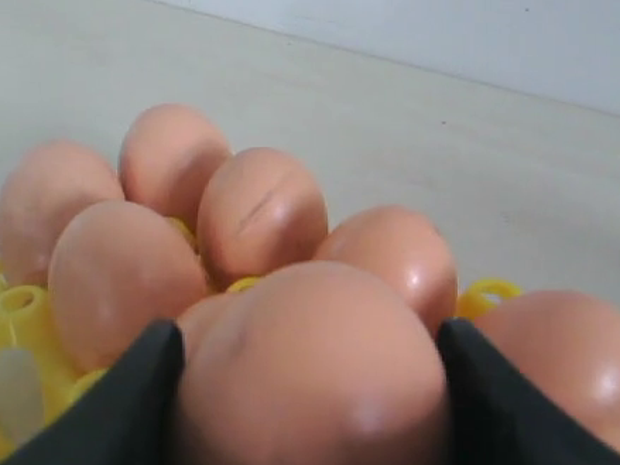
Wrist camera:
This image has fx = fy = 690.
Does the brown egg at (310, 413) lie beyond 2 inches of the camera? Yes
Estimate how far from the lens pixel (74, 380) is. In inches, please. Approximately 7.8 inches
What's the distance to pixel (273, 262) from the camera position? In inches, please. Approximately 8.4 inches
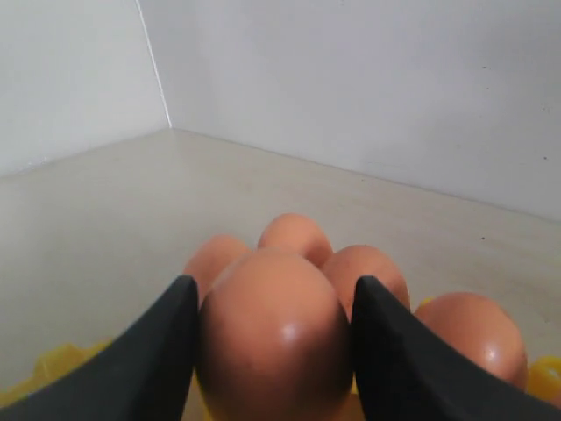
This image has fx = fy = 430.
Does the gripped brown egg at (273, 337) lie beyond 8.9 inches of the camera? No
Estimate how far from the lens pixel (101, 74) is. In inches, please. Approximately 30.7 inches
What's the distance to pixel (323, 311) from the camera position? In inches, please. Approximately 4.2 inches
